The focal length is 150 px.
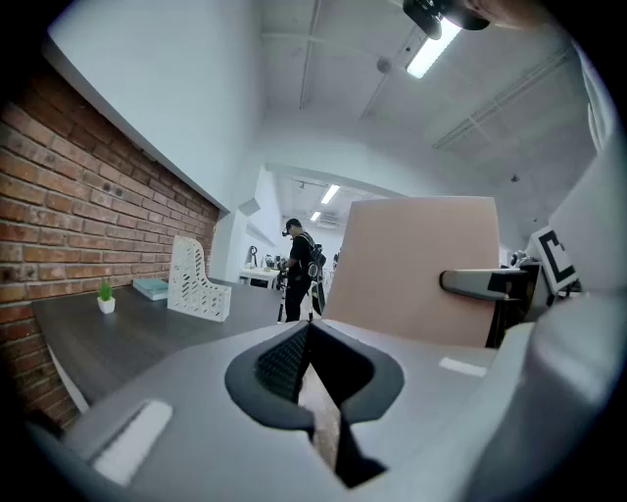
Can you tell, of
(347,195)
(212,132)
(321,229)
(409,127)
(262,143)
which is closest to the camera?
(212,132)

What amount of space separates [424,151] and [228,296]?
3358 millimetres

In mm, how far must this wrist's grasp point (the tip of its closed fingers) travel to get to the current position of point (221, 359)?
75

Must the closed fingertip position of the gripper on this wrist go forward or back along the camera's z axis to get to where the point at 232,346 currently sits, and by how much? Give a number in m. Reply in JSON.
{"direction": "back", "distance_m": 0.046}

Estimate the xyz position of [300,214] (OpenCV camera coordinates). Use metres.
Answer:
(-0.367, -1.266, 5.291)

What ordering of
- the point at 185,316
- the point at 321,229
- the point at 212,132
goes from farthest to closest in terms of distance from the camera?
the point at 321,229 → the point at 212,132 → the point at 185,316

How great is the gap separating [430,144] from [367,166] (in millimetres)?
1739

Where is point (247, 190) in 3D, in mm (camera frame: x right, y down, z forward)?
(-665, -616, 1434)

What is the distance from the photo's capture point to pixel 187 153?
61.2 centimetres

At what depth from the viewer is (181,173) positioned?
632 millimetres

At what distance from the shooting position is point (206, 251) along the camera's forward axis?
4.151 ft

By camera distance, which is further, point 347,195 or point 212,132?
point 347,195

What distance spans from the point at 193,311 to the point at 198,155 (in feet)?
2.98

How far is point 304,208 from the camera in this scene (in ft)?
16.91

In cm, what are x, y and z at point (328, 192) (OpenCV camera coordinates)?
(49.0, -150.2, 377.7)

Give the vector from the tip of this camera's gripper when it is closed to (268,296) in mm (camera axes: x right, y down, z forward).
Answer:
(-300, 284, 883)

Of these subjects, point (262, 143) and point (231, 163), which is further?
point (262, 143)

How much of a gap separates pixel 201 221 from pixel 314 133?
1744mm

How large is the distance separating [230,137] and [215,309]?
4.442 feet

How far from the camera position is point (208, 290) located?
0.48 meters

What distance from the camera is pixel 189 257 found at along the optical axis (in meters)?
0.48

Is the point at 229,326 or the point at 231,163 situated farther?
the point at 231,163

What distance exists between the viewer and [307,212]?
17.102 ft

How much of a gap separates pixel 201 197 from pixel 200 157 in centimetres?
39.5

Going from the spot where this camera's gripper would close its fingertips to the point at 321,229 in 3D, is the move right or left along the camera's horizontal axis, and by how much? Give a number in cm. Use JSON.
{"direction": "right", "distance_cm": 43.2}

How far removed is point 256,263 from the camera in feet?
10.14

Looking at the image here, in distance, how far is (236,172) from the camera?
132.8 cm
